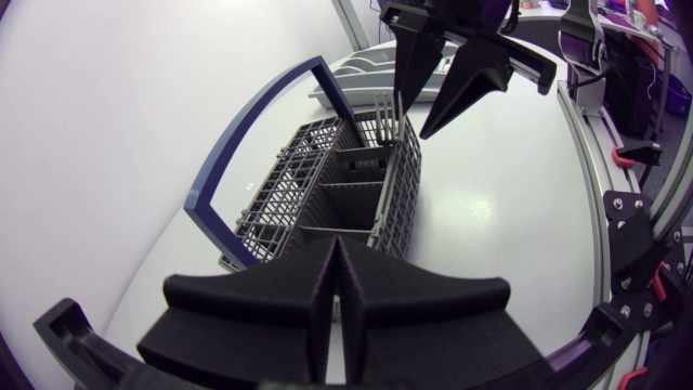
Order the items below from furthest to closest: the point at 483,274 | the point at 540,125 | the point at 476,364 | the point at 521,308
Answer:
the point at 540,125 > the point at 483,274 > the point at 521,308 > the point at 476,364

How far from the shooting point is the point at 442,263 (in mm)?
242

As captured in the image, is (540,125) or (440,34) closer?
(440,34)

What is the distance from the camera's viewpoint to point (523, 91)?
1.208ft

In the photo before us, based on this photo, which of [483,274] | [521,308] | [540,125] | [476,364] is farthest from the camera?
[540,125]

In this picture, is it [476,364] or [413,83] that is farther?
[413,83]

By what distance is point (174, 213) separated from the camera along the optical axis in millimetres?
614

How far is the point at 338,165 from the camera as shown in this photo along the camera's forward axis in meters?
0.277

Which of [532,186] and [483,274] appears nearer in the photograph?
[483,274]

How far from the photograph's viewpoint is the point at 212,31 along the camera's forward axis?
65.1 centimetres

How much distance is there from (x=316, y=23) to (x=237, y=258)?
4.005 feet

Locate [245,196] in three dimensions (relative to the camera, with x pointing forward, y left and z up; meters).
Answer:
(0.500, 0.195, -0.043)

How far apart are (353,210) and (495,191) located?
0.622 feet

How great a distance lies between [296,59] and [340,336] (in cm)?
103.2

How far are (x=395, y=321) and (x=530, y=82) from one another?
573 millimetres

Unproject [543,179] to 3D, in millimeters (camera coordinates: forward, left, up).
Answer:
(242, -276, -3)

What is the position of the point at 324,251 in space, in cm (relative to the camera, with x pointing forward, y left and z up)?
(8.4, 0.4, -2.7)

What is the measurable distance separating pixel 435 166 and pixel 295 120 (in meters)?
0.443

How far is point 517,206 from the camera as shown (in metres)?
0.240

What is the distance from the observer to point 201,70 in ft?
2.135

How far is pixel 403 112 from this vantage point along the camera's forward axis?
0.637 ft

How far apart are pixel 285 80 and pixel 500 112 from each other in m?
0.380

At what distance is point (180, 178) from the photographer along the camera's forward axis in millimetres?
628
